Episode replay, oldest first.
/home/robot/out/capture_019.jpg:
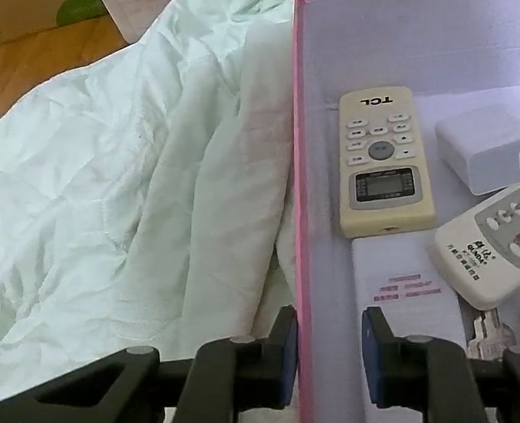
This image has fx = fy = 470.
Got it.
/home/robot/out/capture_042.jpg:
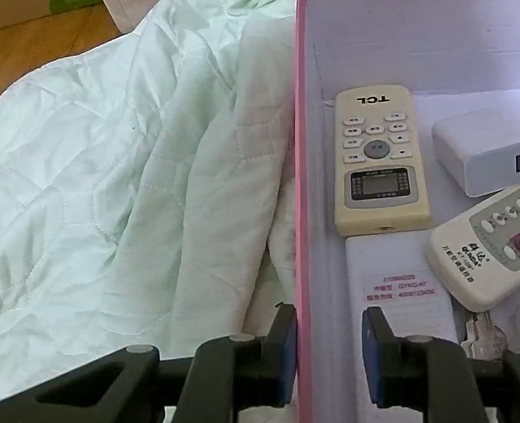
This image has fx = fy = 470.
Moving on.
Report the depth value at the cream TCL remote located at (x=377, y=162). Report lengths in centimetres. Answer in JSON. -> {"result_cm": 27.7}
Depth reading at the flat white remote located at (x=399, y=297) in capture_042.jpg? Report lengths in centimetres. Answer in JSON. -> {"result_cm": 23.6}
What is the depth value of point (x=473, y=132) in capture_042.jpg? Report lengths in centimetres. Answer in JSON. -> {"result_cm": 25.8}
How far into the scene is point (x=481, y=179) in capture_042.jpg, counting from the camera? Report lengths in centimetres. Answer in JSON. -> {"result_cm": 25.1}
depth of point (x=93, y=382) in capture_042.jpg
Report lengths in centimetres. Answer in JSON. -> {"result_cm": 8.6}
